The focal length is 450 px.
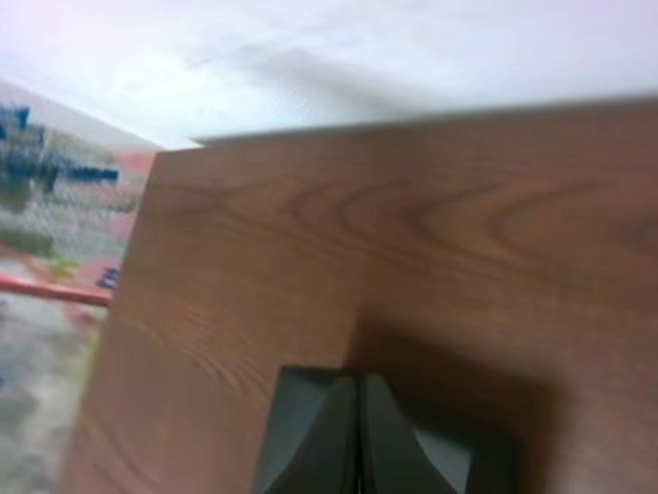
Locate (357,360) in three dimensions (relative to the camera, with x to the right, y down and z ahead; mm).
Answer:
(30, 120, 472)

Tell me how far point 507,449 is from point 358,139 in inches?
15.03

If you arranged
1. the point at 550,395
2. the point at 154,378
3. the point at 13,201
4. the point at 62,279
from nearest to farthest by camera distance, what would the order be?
the point at 550,395
the point at 154,378
the point at 13,201
the point at 62,279

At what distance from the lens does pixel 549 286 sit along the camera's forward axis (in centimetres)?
35.6

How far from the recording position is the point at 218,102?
67.5 centimetres

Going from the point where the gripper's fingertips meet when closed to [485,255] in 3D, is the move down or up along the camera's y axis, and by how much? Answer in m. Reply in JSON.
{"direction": "up", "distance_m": 0.026}

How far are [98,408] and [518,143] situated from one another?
2.861ft

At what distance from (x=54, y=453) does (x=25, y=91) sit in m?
0.856

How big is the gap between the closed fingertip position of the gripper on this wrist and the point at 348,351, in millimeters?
396

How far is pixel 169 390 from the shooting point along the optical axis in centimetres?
71.0

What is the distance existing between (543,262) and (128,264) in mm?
830

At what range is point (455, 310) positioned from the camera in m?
0.408

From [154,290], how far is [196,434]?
0.987 ft

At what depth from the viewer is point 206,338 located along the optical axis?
675mm

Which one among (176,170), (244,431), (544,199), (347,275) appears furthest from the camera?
(176,170)

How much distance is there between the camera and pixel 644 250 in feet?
1.032

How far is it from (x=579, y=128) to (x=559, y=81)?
1.70 inches

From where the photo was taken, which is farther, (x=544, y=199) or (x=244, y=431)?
(x=244, y=431)

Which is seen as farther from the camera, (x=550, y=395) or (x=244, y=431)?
(x=244, y=431)

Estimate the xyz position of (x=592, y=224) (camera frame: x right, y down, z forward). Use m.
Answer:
(0.212, -0.018, 0.344)

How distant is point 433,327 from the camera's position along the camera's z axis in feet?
1.374

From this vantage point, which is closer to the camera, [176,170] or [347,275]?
[347,275]

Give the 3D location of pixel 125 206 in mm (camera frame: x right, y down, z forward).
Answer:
(-515, -103, 1153)

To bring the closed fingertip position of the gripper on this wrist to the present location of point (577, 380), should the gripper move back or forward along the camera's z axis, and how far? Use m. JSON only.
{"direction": "forward", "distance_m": 0.230}

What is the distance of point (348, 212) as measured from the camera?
536 mm

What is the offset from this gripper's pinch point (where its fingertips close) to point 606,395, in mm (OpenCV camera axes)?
(196, 73, 214)

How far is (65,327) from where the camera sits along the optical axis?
1.105 m
